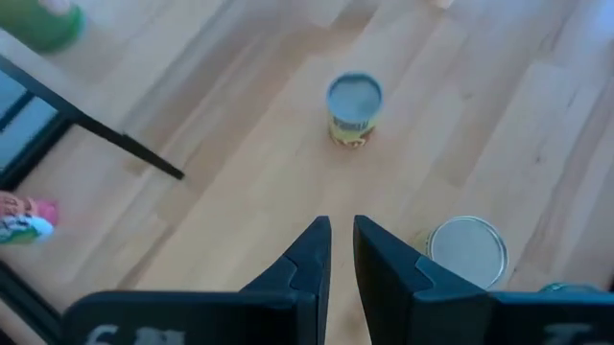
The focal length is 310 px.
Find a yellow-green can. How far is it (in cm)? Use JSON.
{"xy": [355, 90], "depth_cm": 35.8}
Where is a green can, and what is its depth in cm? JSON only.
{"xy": [43, 22], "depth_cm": 29.6}
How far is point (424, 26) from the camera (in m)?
0.470
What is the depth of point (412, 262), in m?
0.071
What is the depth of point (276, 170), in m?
0.422
